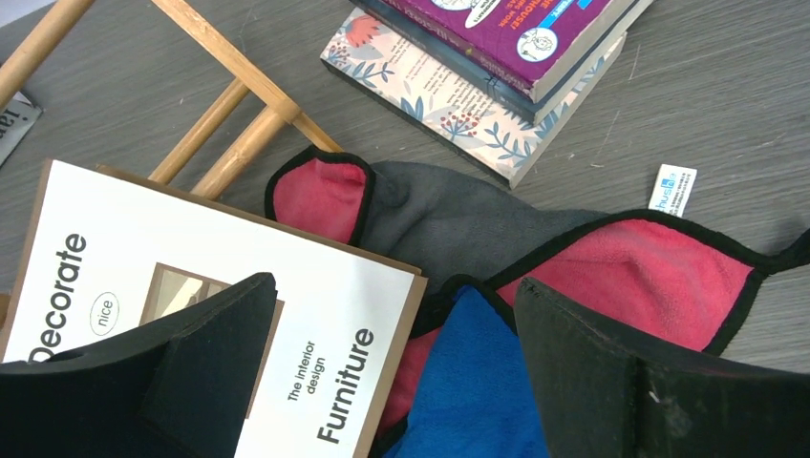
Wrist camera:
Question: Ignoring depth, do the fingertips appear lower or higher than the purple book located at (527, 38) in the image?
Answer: lower

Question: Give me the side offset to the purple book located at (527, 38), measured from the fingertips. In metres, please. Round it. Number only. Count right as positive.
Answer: 0.08

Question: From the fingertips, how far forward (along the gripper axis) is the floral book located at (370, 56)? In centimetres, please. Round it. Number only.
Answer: 24

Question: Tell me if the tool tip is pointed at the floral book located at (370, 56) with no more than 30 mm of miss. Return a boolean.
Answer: false

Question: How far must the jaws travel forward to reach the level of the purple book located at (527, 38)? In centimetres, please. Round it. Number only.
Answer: 17

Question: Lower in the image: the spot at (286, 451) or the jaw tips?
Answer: the spot at (286, 451)

